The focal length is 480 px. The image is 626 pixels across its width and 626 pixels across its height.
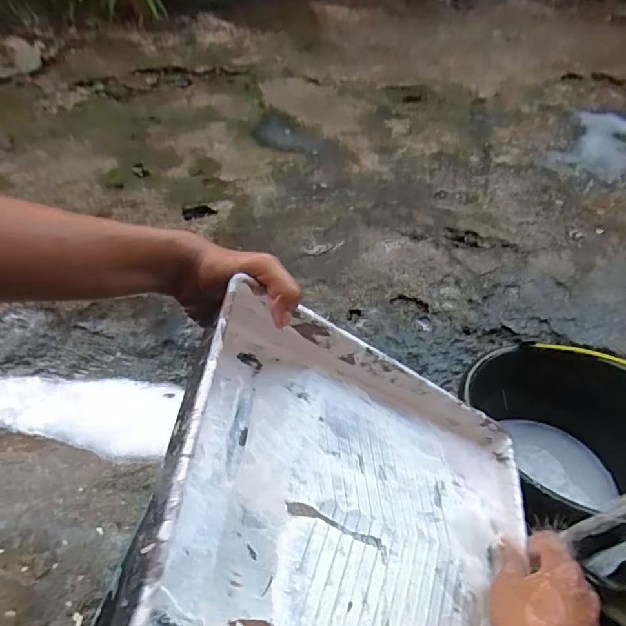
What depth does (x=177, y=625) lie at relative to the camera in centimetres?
30.0

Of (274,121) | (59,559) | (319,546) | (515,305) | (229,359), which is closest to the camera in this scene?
(319,546)

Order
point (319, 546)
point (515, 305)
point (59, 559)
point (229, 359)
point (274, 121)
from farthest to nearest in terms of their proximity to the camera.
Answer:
point (274, 121) → point (515, 305) → point (59, 559) → point (229, 359) → point (319, 546)

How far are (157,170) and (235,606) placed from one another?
1.22 m

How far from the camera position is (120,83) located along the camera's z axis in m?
1.76

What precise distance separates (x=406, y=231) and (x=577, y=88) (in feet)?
3.89

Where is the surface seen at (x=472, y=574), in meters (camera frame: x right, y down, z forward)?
(0.144, 0.238, 0.436)

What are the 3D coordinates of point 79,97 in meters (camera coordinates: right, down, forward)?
(-0.808, -0.737, 1.658)

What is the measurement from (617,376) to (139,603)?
717mm

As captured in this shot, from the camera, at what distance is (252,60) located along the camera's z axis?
2.07 meters

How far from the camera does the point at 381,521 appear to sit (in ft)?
1.35

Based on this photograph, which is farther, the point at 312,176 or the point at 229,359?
the point at 312,176

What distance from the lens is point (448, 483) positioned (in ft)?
1.57

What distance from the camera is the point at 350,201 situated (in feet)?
4.03

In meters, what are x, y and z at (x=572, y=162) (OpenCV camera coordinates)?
(0.715, -0.412, 1.452)

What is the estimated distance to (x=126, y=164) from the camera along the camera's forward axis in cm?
132.6

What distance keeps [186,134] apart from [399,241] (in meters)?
0.80

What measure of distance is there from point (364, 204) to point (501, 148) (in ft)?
1.80

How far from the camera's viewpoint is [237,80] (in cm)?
181.6

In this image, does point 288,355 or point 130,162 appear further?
point 130,162

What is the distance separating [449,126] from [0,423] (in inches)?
57.83

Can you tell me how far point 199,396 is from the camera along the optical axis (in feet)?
1.03
